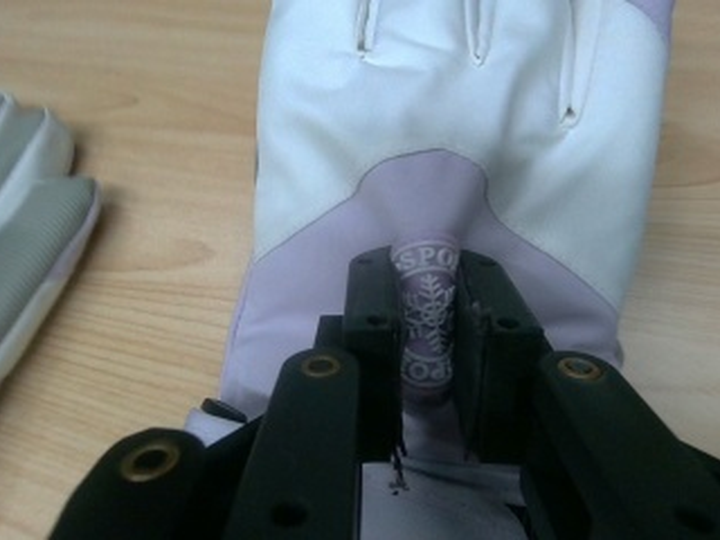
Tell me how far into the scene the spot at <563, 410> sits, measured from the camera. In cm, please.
6.1 centimetres.

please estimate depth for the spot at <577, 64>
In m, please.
0.101 metres.

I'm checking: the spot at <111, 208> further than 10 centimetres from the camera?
Yes.

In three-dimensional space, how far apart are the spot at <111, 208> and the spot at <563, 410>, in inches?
7.3 inches.

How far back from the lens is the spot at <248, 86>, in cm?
20.9 centimetres.

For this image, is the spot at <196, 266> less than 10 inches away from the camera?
Yes.

